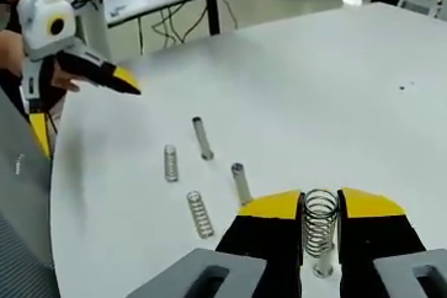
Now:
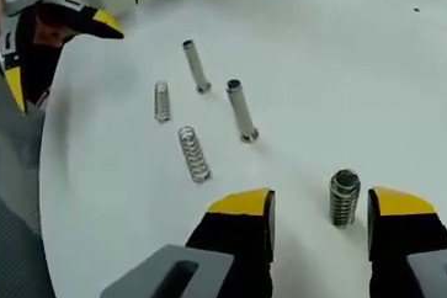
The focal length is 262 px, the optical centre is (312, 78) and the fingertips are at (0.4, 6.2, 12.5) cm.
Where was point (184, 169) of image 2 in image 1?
[191, 226]
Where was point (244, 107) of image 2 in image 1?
[245, 185]
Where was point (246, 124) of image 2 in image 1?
[246, 196]
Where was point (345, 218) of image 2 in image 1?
[324, 272]
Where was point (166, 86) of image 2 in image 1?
[175, 150]
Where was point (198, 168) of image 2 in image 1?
[203, 226]
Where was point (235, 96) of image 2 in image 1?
[239, 177]
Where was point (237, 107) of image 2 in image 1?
[239, 185]
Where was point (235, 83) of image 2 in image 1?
[239, 166]
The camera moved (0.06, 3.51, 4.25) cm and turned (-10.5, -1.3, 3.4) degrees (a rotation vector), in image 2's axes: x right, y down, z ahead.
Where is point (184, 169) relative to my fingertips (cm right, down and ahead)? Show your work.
In image 1: (191, 226)
Lens distortion: too large to triangulate
Depth by eye ≈ 18.6 cm
Right of the camera ≈ -10.5 cm
Down from the camera ≈ 7.5 cm
Offset = (right, down, depth) − fingertips = (-10.5, 7.5, 18.6) − (0.4, 6.2, 12.5) = (-10.9, 1.3, 6.1) cm
Between the fingers? no
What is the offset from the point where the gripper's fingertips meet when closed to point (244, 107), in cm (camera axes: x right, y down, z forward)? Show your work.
In image 1: (245, 185)
Lens distortion: too large to triangulate
Depth by eye ≈ 19.0 cm
Right of the camera ≈ -5.1 cm
Down from the camera ≈ 2.2 cm
Offset = (right, down, depth) − fingertips = (-5.1, 2.2, 19.0) − (0.4, 6.2, 12.5) = (-5.5, -4.0, 6.5) cm
Between the fingers? no
